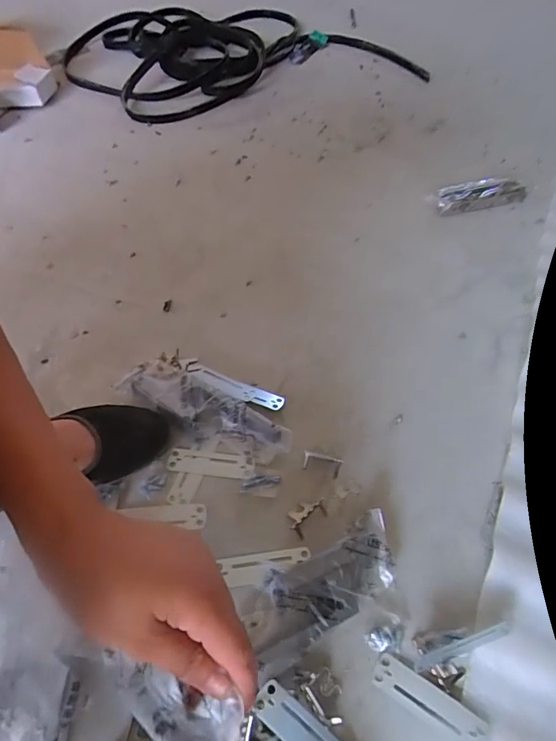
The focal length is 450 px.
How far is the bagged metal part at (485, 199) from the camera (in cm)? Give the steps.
Endpoints: (435, 204), (525, 187)
Actual size ~ 15.5 cm
Size in pixels = sqrt((525 - 435)**2 + (204 - 187)**2) = 92 px
Depth = focal length * actual size / size in pixels = 450 * 15.5 / 92 = 75.8 cm
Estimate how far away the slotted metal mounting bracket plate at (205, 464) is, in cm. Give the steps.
Endpoints: (167, 459), (254, 468)
Actual size ~ 9.8 cm
Size in pixels = sqrt((254 - 167)**2 + (468 - 459)**2) = 87 px
Depth = focal length * actual size / size in pixels = 450 * 9.8 / 87 = 50.7 cm
